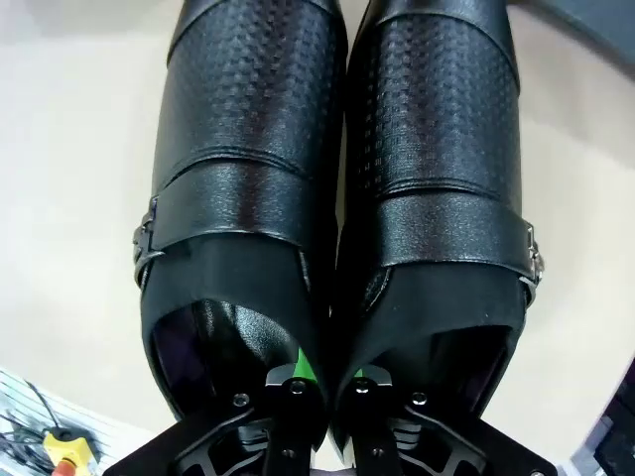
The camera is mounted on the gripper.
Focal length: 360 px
Query: Tell me how far into the scene the spot at pixel (x=506, y=202) sits, measured from the camera.
Result: 118 millimetres from the camera.
Query: Distance of the spot at pixel (x=256, y=256) from the lens?
Result: That's 106 millimetres.
Query: What's the camera's distance to the spot at pixel (x=500, y=44)?
Result: Roughly 123 millimetres.
Query: Need depth of the spot at pixel (x=334, y=82) from the camera.
Result: Approximately 131 millimetres.
Query: I need the depth offset of the spot at pixel (x=266, y=187) relative to the spot at pixel (x=496, y=444), please.
Result: I'd say 32 millimetres.
